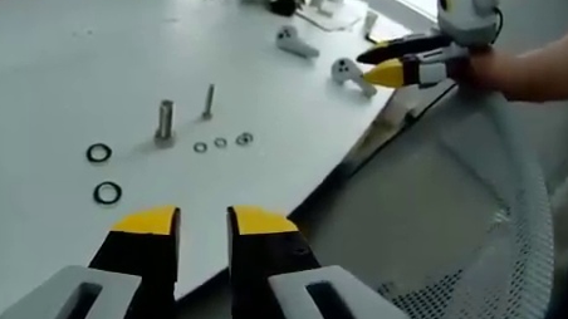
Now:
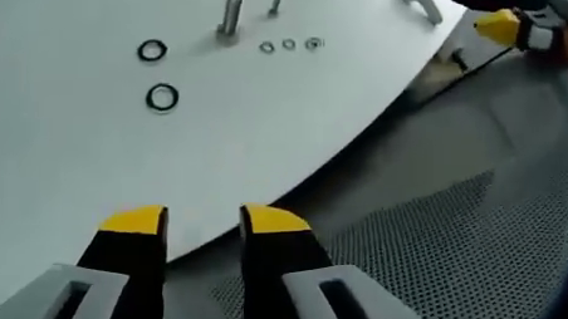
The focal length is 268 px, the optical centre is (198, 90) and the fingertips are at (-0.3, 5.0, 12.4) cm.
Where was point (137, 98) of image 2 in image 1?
[85, 194]
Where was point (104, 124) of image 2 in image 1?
[57, 215]
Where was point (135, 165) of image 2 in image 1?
[84, 250]
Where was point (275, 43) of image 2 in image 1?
[208, 142]
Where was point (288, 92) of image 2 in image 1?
[219, 184]
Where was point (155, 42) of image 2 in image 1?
[101, 145]
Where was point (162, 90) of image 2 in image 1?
[107, 187]
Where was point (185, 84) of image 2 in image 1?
[127, 182]
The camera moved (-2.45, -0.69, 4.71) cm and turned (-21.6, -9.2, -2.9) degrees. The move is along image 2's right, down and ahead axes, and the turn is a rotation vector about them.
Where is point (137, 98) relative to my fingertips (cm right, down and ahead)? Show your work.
In image 1: (85, 194)
Lens distortion: too large to triangulate
Depth: about 28.8 cm
Right of the camera: about -6.7 cm
Down from the camera: about 0.9 cm
Offset = (right, down, depth) - fingertips = (-6.7, 0.9, 28.8) - (-0.3, 5.0, 12.4) = (-6.4, -4.1, 16.4) cm
Is that point where the fingertips would close? no
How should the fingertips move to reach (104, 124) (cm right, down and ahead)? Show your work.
In image 1: (57, 215)
Lens distortion: too large to triangulate
Depth: about 27.0 cm
Right of the camera: about -10.0 cm
Down from the camera: about 3.7 cm
Offset = (right, down, depth) - fingertips = (-10.0, 3.7, 27.0) - (-0.3, 5.0, 12.4) = (-9.7, -1.3, 14.6) cm
Is that point where the fingertips would close? no
